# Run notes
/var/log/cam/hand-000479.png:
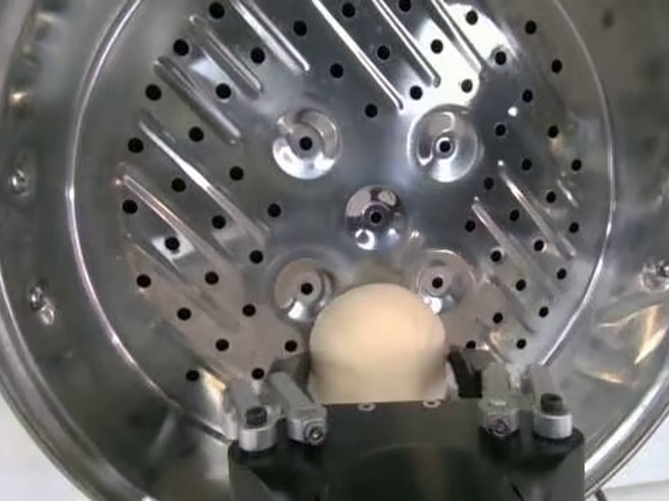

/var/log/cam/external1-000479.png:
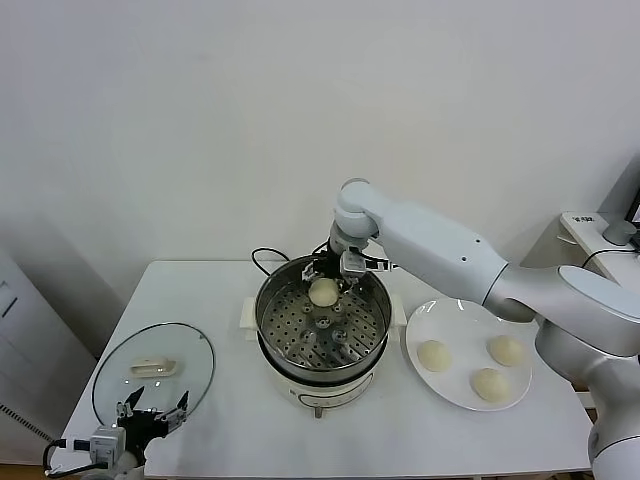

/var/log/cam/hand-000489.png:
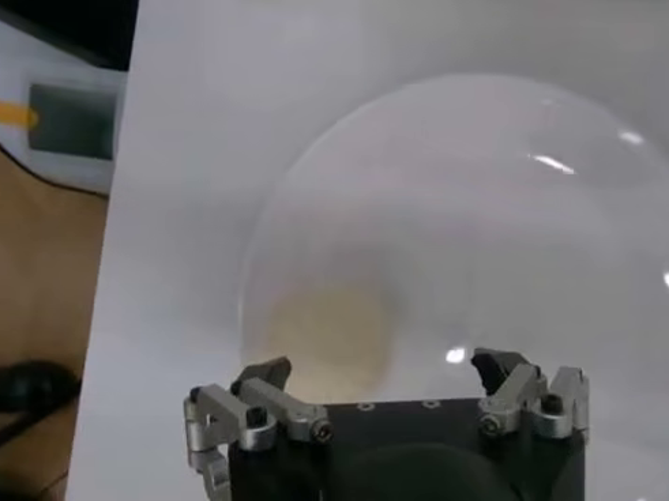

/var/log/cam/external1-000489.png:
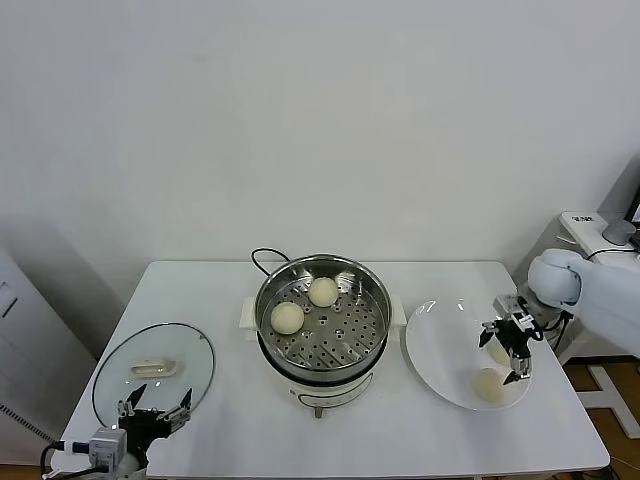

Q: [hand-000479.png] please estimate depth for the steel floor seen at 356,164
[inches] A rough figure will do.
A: 9
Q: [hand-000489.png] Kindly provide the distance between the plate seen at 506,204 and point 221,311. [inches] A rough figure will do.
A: 8
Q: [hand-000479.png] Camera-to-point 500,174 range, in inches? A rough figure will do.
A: 9
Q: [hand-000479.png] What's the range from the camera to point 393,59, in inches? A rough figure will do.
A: 9
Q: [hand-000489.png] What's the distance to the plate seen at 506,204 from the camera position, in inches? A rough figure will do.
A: 12
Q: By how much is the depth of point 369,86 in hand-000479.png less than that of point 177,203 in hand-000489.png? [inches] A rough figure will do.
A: 4
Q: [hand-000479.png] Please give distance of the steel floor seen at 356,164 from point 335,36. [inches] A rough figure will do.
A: 2
